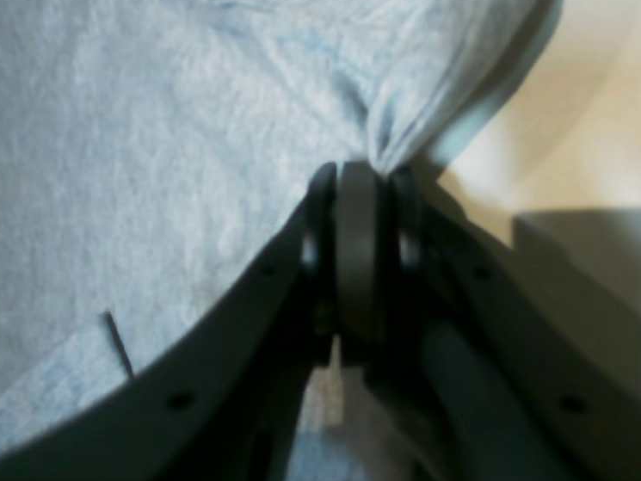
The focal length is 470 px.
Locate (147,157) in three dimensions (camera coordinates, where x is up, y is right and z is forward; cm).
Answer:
(2.9, -5.9, 17.2)

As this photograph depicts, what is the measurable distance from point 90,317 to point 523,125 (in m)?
0.179

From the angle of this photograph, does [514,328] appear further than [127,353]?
No

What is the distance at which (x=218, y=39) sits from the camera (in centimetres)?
14.8

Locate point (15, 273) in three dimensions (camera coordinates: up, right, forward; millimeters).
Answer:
(-15, -137, 230)

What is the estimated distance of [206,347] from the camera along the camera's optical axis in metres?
0.069

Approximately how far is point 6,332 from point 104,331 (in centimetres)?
7.8

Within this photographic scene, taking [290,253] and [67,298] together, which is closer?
[290,253]

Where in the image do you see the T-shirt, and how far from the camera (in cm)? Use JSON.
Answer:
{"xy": [82, 96], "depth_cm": 18.7}

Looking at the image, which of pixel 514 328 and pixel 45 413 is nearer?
pixel 514 328

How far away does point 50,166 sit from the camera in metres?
0.204

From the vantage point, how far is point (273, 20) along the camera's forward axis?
0.441 ft

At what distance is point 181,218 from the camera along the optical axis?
16.7cm

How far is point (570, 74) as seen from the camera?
0.092 metres

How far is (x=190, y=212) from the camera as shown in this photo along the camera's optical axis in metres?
0.164

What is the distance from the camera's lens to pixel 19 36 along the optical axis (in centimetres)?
20.5

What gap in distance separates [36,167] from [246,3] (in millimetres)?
125

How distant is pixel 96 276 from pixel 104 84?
73 mm
